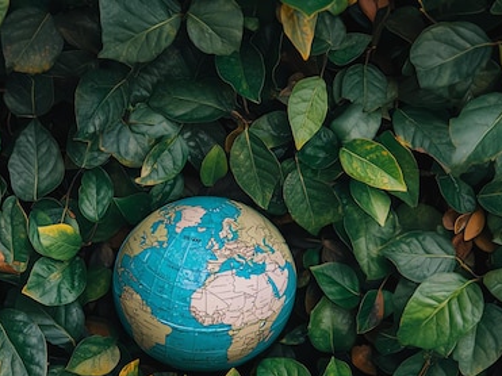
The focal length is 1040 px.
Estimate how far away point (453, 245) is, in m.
0.699
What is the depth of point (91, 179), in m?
0.688
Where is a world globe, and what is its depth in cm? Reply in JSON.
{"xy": [204, 283], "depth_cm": 64.6}
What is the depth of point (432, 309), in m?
0.646
